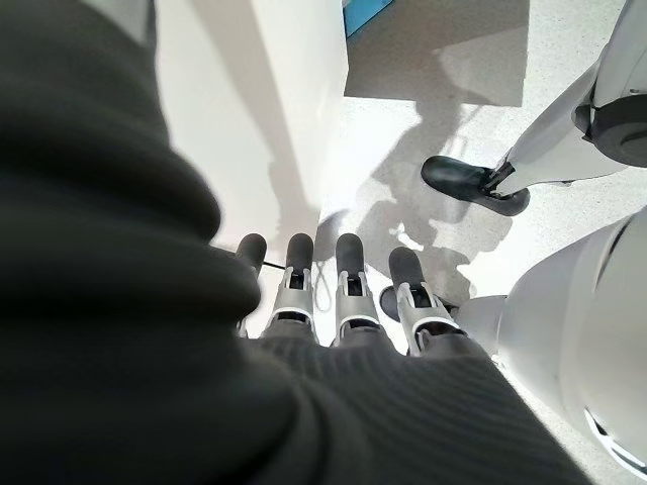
The front-to-back separation from the spot at pixel [421, 289] back to the spot at pixel [548, 209] is 47 cm.
The camera sees the spot at pixel [350, 220] at a depth of 61 cm.
The camera is separated from the spot at pixel [534, 75] by 65 cm.
In this image, the depth of the spot at pixel [454, 53] is roughly 68 cm.
From the lens, the spot at pixel [381, 113] is about 66 cm away.
The distance between the lens and the spot at pixel [452, 126] is 64 cm.
